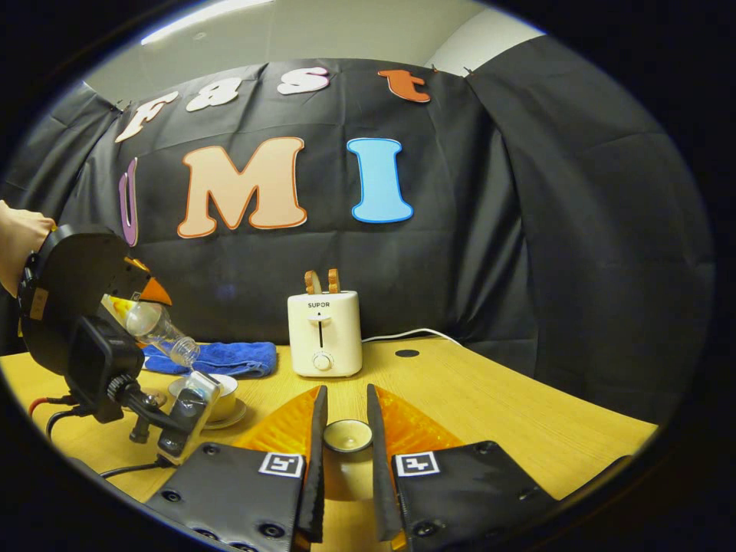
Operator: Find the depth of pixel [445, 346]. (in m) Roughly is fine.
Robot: 0.58 metres
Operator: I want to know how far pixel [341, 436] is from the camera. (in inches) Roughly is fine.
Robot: 4 inches
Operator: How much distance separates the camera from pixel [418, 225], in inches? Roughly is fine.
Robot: 26 inches
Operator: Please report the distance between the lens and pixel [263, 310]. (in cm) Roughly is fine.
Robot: 64 centimetres
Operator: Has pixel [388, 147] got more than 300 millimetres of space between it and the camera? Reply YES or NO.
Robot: YES
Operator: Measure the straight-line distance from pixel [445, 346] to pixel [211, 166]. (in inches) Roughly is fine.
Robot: 35 inches
